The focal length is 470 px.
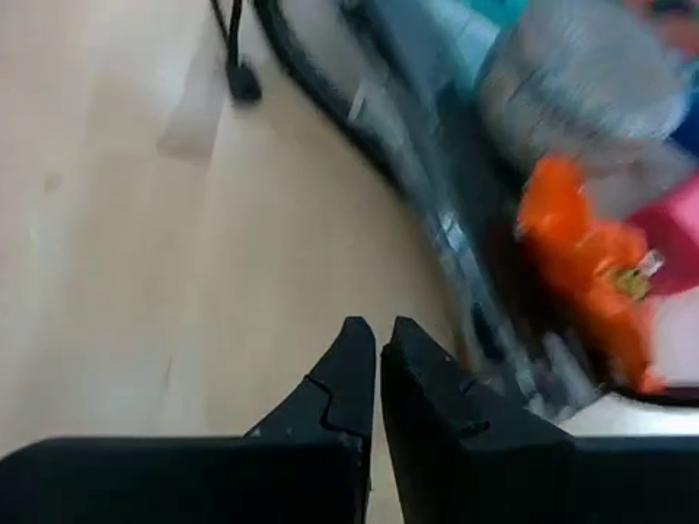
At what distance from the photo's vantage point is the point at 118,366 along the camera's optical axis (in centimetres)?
13.5

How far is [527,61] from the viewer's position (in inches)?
5.79

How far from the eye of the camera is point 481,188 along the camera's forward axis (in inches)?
6.17

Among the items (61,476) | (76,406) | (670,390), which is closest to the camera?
(61,476)

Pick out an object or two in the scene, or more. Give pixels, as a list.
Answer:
- black cord (233, 60)

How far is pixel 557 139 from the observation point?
0.491ft

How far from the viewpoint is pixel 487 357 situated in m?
0.146

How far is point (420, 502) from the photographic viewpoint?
2.90 inches

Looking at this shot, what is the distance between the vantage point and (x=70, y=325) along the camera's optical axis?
136mm

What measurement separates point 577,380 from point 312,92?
139 mm

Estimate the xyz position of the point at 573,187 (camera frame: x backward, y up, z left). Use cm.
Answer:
(-14.1, 2.2, -6.6)

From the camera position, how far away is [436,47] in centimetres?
18.1

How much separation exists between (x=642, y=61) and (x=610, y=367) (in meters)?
0.097

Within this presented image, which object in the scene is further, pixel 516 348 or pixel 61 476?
pixel 516 348

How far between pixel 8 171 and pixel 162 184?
47 mm

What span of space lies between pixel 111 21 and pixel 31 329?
12.0 cm

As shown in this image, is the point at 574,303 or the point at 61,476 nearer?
the point at 61,476

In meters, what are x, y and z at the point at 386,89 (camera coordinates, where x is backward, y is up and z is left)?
(-0.178, 0.065, -0.014)
